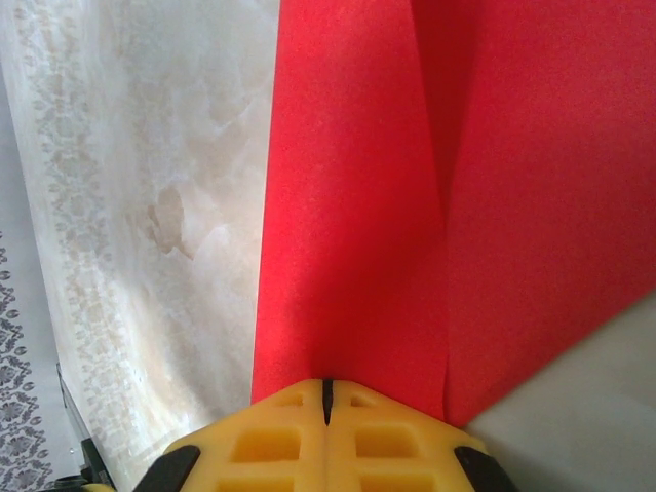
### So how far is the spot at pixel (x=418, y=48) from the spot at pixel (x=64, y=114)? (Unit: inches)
approximately 12 inches

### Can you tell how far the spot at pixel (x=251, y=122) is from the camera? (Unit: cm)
approximately 10 centimetres

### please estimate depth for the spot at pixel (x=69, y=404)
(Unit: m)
approximately 0.58 metres

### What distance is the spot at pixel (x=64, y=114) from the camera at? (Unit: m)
approximately 0.28 metres

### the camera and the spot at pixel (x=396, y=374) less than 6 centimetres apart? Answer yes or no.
no

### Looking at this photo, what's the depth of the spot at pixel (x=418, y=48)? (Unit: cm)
approximately 6 centimetres

